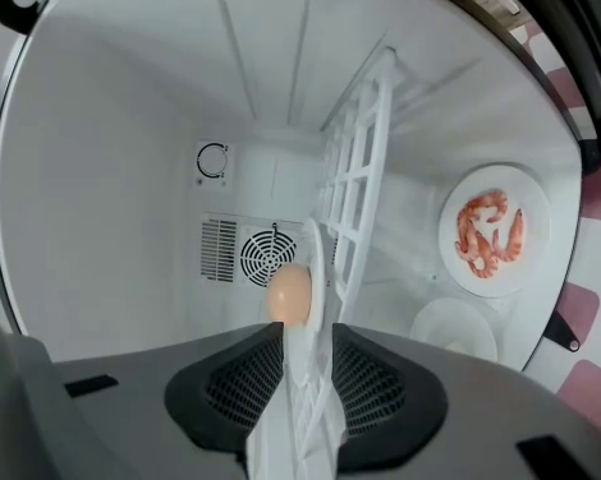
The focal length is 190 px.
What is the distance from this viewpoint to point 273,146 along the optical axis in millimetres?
230

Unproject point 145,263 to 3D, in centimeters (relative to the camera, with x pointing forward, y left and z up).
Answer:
(17.5, 16.5, -2.6)

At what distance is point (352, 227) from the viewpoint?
0.119 m

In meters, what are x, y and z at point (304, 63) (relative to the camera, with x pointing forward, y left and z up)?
(0.097, -0.002, 0.113)

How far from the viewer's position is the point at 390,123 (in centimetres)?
15.4

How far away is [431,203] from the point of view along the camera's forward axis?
0.276 meters

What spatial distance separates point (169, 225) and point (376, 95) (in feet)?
0.821

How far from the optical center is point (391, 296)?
1.009 feet

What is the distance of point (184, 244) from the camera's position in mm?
240

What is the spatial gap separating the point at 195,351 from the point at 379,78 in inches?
6.30

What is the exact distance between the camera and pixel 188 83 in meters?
0.121

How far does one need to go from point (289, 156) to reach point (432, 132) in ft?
0.544

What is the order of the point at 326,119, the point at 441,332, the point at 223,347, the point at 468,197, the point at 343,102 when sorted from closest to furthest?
the point at 223,347 < the point at 343,102 < the point at 326,119 < the point at 468,197 < the point at 441,332

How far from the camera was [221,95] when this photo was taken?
14.3cm

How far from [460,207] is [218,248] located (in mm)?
336

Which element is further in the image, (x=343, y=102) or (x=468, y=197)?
(x=468, y=197)

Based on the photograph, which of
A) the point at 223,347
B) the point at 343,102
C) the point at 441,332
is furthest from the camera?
the point at 441,332

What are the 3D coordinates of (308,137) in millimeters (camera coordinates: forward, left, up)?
(218, -10, 125)

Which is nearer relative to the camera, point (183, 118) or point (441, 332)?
point (183, 118)

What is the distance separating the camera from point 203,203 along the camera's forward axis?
236 millimetres

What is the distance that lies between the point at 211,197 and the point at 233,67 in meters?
0.162

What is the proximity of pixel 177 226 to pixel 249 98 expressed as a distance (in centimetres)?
17.8
